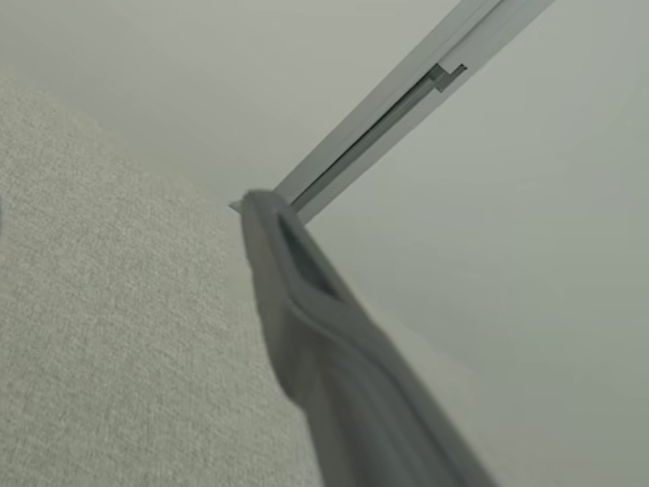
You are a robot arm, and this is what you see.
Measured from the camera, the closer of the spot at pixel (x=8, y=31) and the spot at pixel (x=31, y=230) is the spot at pixel (x=31, y=230).
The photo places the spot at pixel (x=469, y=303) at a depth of 88.4 cm.
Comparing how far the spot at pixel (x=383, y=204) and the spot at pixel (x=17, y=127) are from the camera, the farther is the spot at pixel (x=383, y=204).
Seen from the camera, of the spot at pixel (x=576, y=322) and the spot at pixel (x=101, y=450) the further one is the spot at pixel (x=576, y=322).
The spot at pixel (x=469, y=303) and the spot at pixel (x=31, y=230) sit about 68.5 cm from each other.
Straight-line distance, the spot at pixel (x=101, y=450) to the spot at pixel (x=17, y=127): 18.5 cm.
